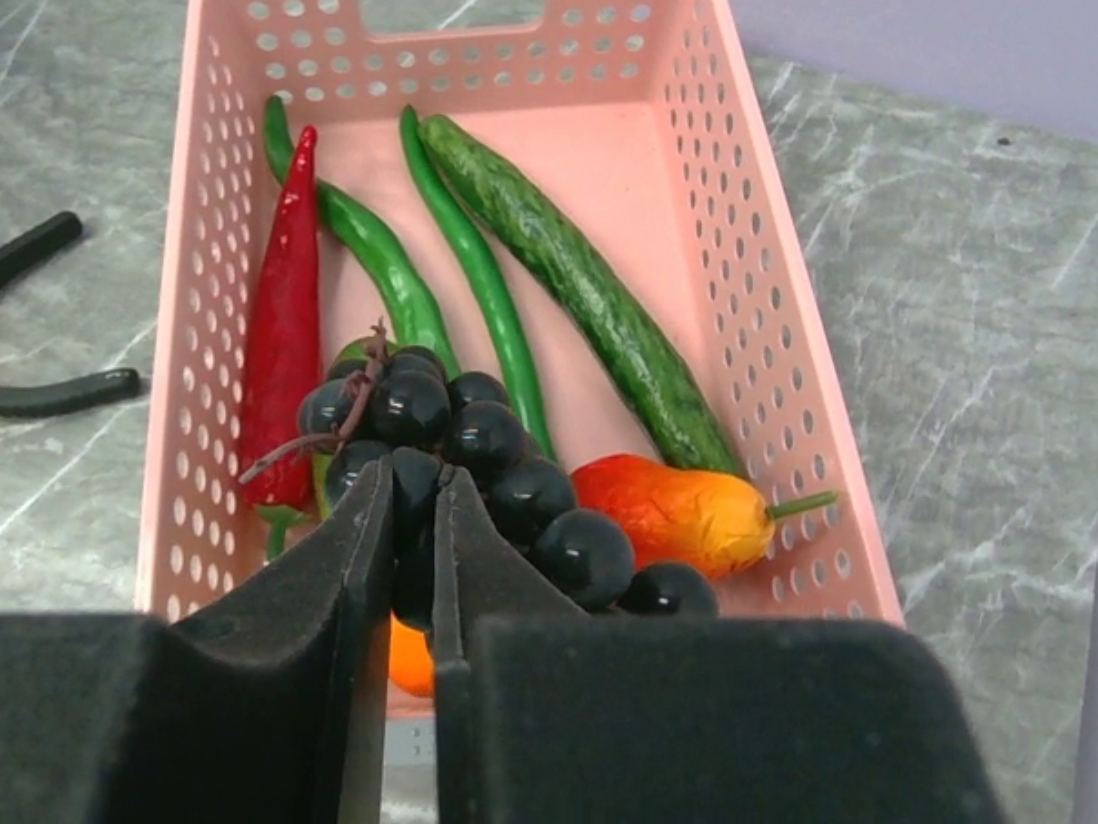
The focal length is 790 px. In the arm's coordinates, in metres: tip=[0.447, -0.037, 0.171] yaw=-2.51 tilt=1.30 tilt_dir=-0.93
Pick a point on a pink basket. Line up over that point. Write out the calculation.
Pink basket: at (737, 224)
Going straight down, the gripper lands at: (447, 612)
Error right in the picture ≈ 0.109 m
Error up in the picture ≈ 0.131 m
Picture right, in the arm's axes = (cos(yaw), sin(yaw)) = (cos(-2.51), sin(-2.51)) = (-0.807, -0.590)
Picture up, in the arm's axes = (-sin(yaw), cos(yaw)) = (0.590, -0.807)
Move = error right * picture right + error up * picture up = 0.109 * (-0.807, -0.590) + 0.131 * (0.590, -0.807) = (-0.011, -0.170) m
Goal = tip + move = (0.447, -0.037) + (-0.011, -0.170) = (0.436, -0.207) m
Length of the move = sqrt((-0.011)^2 + (-0.170)^2) = 0.170 m
Already lined up (within 0.02 m)? 0.170 >= 0.02, so no
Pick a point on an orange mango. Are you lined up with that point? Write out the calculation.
Orange mango: at (673, 513)
Going straight down, the gripper lands at: (447, 612)
Error right in the picture ≈ 0.071 m
Error up in the picture ≈ 0.019 m
Picture right, in the arm's axes = (cos(yaw), sin(yaw)) = (cos(-2.51), sin(-2.51)) = (-0.807, -0.590)
Picture up, in the arm's axes = (-sin(yaw), cos(yaw)) = (0.590, -0.807)
Move = error right * picture right + error up * picture up = 0.071 * (-0.807, -0.590) + 0.019 * (0.590, -0.807) = (-0.046, -0.057) m
Goal = tip + move = (0.447, -0.037) + (-0.046, -0.057) = (0.401, -0.094) m
Length of the move = sqrt((-0.046)^2 + (-0.057)^2) = 0.073 m
Lined up (within 0.02 m)? 0.073 >= 0.02, so no
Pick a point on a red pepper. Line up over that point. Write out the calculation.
Red pepper: at (286, 315)
Going straight down, the gripper lands at: (447, 612)
Error right in the picture ≈ -0.064 m
Error up in the picture ≈ 0.110 m
Picture right, in the arm's axes = (cos(yaw), sin(yaw)) = (cos(-2.51), sin(-2.51)) = (-0.807, -0.590)
Picture up, in the arm's axes = (-sin(yaw), cos(yaw)) = (0.590, -0.807)
Move = error right * picture right + error up * picture up = -0.064 * (-0.807, -0.590) + 0.110 * (0.590, -0.807) = (0.117, -0.051) m
Goal = tip + move = (0.447, -0.037) + (0.117, -0.051) = (0.564, -0.088) m
Length of the move = sqrt(0.117^2 + (-0.051)^2) = 0.128 m
Already lined up (within 0.02 m)? 0.128 >= 0.02, so no
